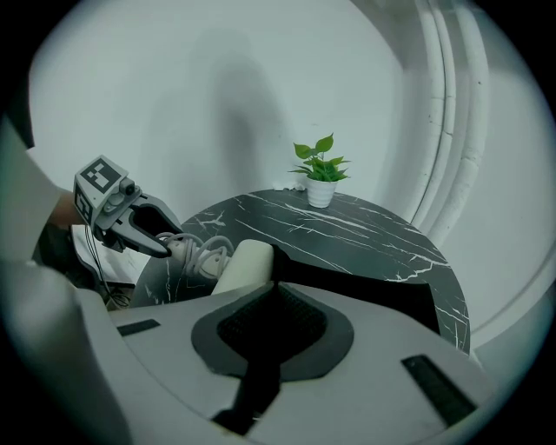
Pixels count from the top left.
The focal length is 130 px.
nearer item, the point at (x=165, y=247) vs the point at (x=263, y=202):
point at (x=165, y=247)
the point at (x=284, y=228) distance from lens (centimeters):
35
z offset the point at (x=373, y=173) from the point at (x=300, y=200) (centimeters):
17
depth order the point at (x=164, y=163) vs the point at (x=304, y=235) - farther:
point at (x=164, y=163)
